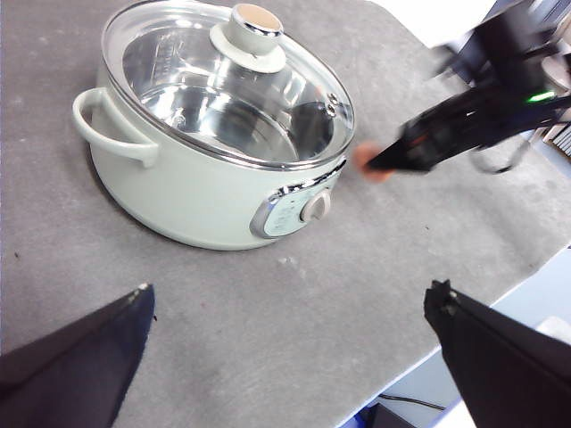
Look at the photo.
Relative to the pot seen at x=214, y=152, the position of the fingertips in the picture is lower.
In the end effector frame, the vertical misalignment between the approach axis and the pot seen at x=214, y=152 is 0.4 inches up.
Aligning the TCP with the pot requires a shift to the left.
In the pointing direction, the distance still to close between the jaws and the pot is 7.2 inches.
